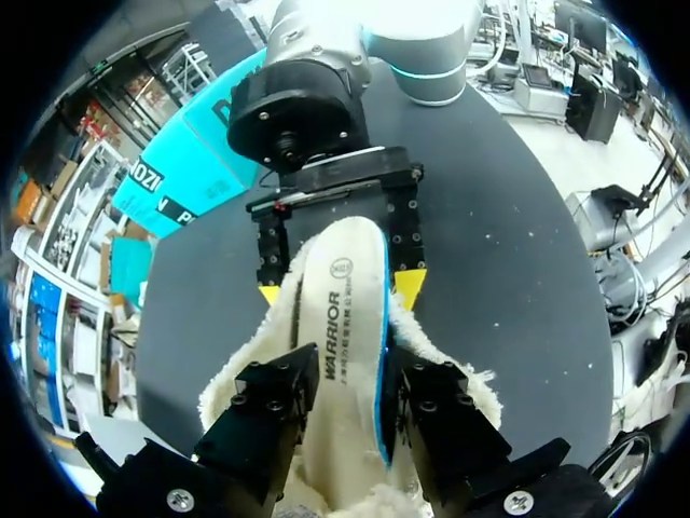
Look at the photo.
Checking: how far is point (171, 239) from my camera right now?
=> 31.4 cm
closer one? point (327, 113) / point (472, 245)
=> Point (327, 113)
How far into the scene is point (167, 310), counting from the camera?
=> 24.6 cm
Pick the farther one: point (430, 202) or point (311, 379).
=> Point (430, 202)
i need the depth for point (237, 111)
=> 8.4 cm
Compute the norm of the vector from point (237, 111) to point (472, 245).
=> 18.6 cm
